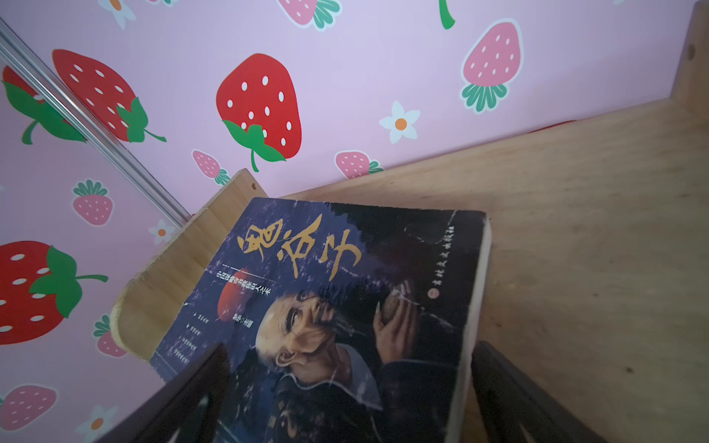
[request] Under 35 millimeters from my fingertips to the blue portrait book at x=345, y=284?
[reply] No
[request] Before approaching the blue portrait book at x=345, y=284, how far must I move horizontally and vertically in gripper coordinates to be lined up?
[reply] Left by 4 millimeters, down by 21 millimeters
